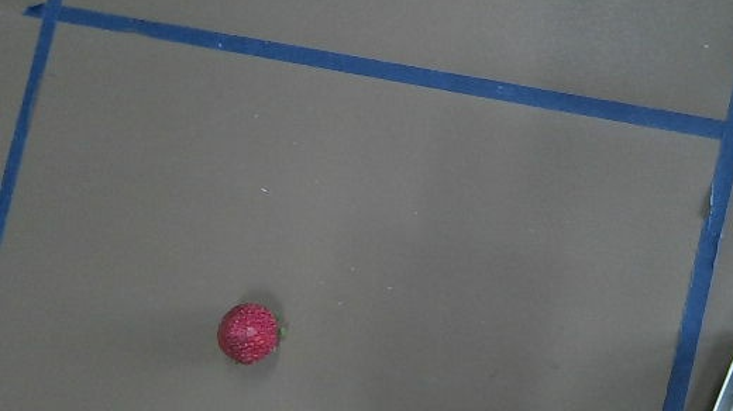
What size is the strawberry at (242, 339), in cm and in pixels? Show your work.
True span ~ 3.1 cm
Opposite edges: (227, 355), (270, 312)
Span in pixels = sqrt((270 - 227)**2 + (355 - 312)**2) = 61 px
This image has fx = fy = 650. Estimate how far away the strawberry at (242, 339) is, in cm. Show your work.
Distance from the camera = focal length * true span / span in pixels = 650 * 3.1 / 61 = 33.0 cm
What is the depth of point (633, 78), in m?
0.340
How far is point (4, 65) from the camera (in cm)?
39.2
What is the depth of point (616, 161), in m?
0.339
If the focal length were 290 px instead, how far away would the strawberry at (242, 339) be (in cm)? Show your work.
Distance from the camera = focal length * true span / span in pixels = 290 * 3.1 / 61 = 14.7 cm
